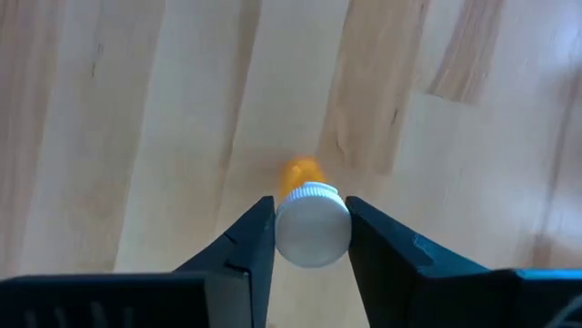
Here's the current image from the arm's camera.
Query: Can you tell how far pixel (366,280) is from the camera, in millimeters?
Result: 86 millimeters
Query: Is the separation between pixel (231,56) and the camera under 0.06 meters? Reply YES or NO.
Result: NO
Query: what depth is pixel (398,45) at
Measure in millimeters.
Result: 154 millimeters
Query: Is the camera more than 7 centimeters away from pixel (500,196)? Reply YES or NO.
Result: YES
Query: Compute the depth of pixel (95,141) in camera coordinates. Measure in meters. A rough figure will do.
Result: 0.14 meters
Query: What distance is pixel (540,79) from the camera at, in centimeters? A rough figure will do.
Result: 17 centimeters
